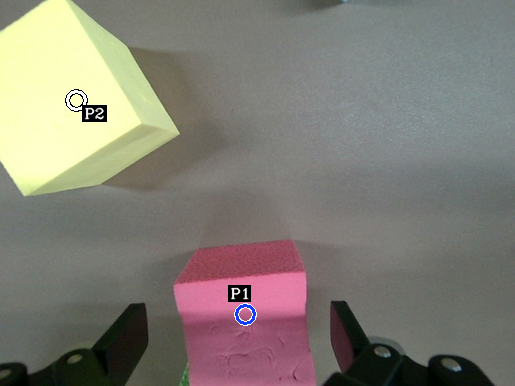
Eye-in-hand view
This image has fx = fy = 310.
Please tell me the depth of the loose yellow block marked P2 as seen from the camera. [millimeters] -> 125 mm
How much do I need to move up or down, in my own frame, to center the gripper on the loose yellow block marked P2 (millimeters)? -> 102 mm up
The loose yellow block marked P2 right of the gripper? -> no
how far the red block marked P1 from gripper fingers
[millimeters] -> 29 mm
